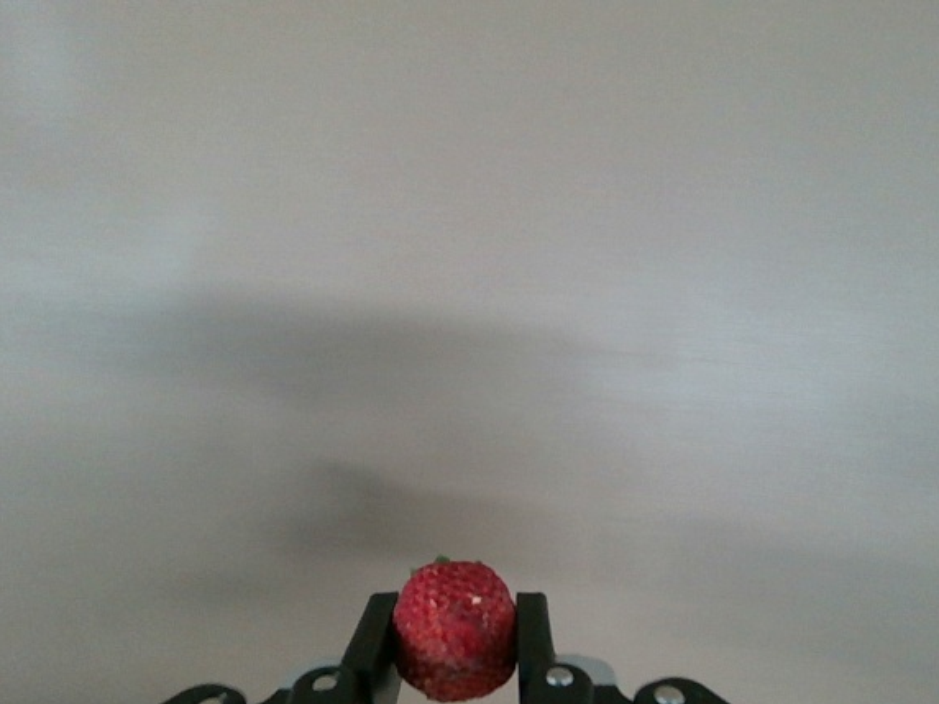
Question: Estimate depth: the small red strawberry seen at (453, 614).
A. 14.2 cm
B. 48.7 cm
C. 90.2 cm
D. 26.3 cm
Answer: A

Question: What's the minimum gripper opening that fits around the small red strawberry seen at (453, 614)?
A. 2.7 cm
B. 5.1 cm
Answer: A

